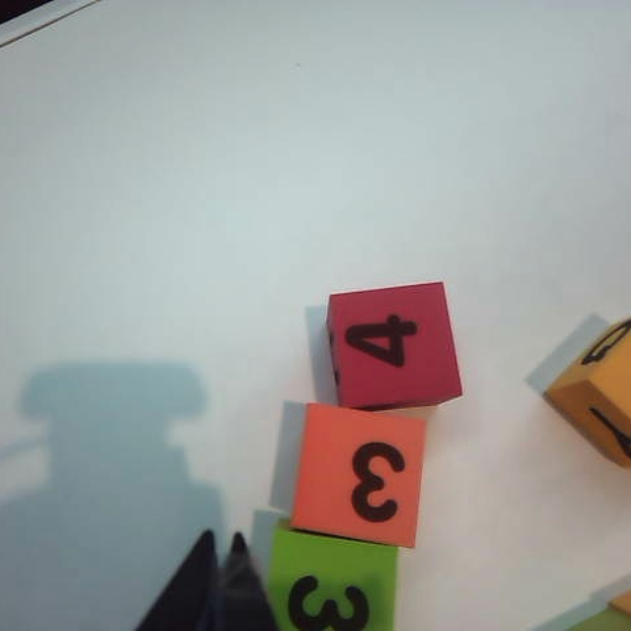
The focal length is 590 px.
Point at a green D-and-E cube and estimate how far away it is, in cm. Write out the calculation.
Pixel: (327, 581)
Edge pixels: (270, 574), (395, 583)
Apparent span = sqrt((395 - 270)^2 + (583 - 574)^2) = 125 px
Real span ≈ 4.9 cm
Distance from the camera = focal length * real span / apparent span = 590 * 4.9 / 125 = 23.1 cm
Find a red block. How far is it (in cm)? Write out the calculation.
Pixel: (392, 347)
Edge pixels: (332, 355), (452, 341)
Apparent span = sqrt((452 - 332)^2 + (355 - 341)^2) = 121 px
Real span ≈ 5.1 cm
Distance from the camera = focal length * real span / apparent span = 590 * 5.1 / 121 = 24.9 cm
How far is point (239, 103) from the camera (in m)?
0.344
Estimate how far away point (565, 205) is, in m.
0.319
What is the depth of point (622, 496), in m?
0.284
